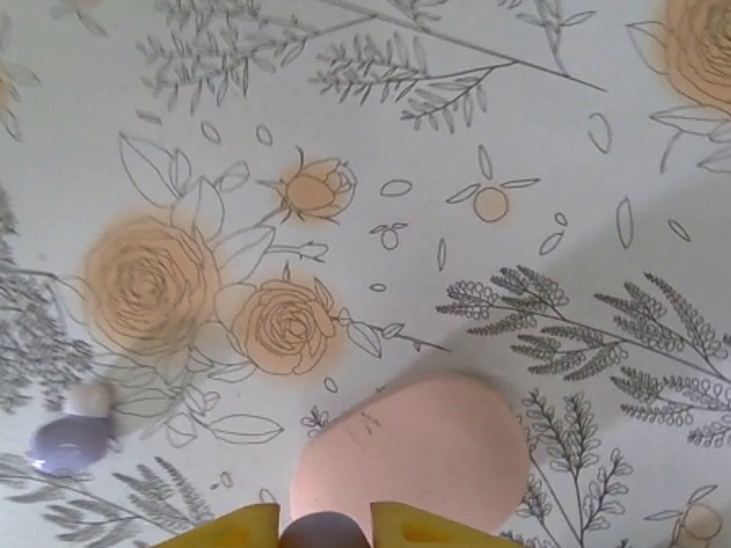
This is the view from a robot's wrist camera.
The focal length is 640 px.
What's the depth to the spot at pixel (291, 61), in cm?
17.9 centimetres
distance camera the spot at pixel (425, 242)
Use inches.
6.9 inches
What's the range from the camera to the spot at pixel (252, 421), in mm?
177 millimetres
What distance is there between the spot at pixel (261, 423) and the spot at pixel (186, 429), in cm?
2.2 centimetres
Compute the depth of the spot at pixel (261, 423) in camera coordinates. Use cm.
17.7 centimetres
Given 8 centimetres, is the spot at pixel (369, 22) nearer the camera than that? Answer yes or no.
No
